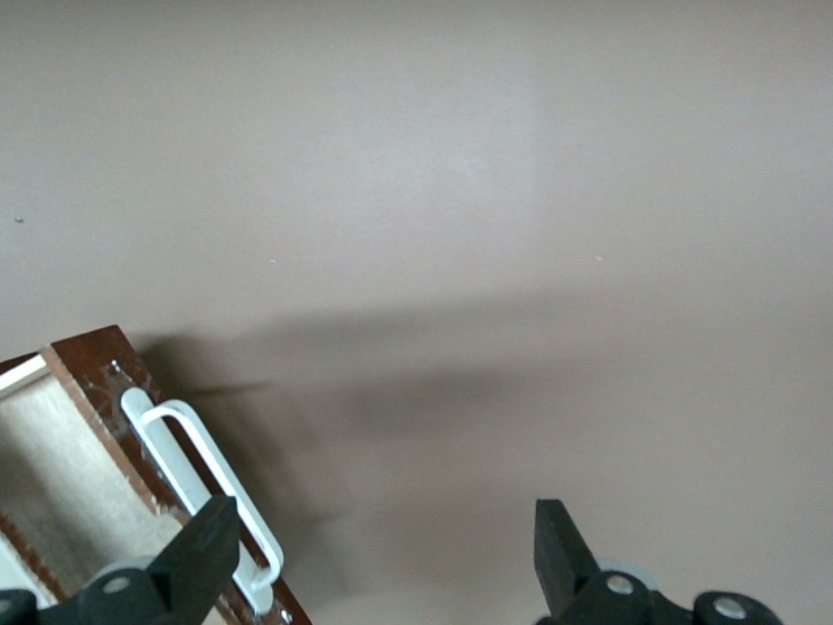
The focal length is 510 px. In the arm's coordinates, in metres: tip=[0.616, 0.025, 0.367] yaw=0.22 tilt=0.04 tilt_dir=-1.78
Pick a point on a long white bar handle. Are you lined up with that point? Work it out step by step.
Long white bar handle: pixel (255, 580)
Spot straight below the gripper: (412, 297)
Gap right in the image ≈ -0.126 m
Gap up in the image ≈ -0.201 m
Image right, in the arm's axes = (cos(yaw), sin(yaw)) = (cos(0.22), sin(0.22)) = (0.976, 0.218)
Image up, in the arm's axes = (-sin(yaw), cos(yaw)) = (-0.218, 0.976)
Move = gap right * image right + gap up * image up = -0.126 * (0.976, 0.218) + (-0.201) * (-0.218, 0.976) = (-0.079, -0.224) m
Goal = tip + move = (0.616, 0.025) + (-0.079, -0.224) = (0.537, -0.199) m
Distance to move = sqrt((-0.079)^2 + (-0.224)^2) = 0.238 m
Lined up (within 0.02 m)? 0.238 >= 0.02, so no
